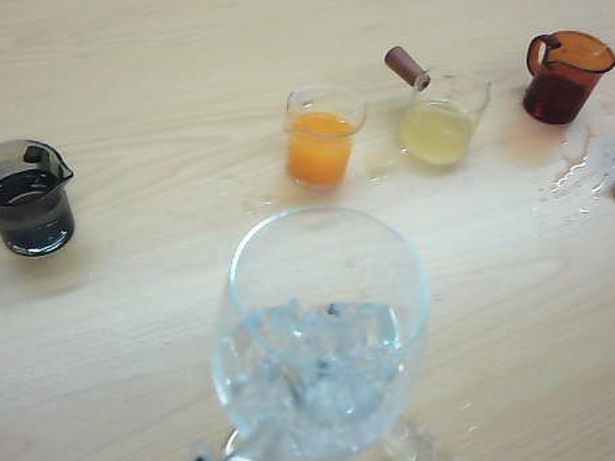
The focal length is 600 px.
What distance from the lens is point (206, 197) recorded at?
0.47m

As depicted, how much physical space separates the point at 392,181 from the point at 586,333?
0.18 meters

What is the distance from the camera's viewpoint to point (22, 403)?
354mm

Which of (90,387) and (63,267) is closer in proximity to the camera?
(90,387)

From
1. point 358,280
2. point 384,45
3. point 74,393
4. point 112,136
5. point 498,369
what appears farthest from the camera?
point 384,45

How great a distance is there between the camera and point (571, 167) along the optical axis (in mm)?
535

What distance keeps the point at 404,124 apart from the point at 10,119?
1.090 feet

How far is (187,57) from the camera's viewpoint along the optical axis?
572mm

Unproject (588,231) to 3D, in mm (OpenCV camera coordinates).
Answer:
(220, 1, 492)

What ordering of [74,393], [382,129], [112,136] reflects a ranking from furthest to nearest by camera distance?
[382,129] > [112,136] > [74,393]

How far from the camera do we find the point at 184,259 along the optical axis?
0.43m

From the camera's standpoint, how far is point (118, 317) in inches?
15.62

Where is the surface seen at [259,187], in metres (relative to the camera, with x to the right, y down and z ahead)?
(-0.038, -0.035, 0.483)

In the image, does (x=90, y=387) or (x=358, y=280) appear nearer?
(x=90, y=387)

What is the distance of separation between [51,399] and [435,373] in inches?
9.52

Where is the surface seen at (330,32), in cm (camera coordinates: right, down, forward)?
(2.3, -20.1, 62.2)

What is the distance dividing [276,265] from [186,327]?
0.08 metres

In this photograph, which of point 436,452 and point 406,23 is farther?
point 406,23

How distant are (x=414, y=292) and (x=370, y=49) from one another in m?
0.28

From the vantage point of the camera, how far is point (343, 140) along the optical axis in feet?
1.51

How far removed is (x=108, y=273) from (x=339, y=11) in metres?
0.39

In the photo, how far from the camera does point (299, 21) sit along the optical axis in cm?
62.7

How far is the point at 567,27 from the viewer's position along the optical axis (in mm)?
671
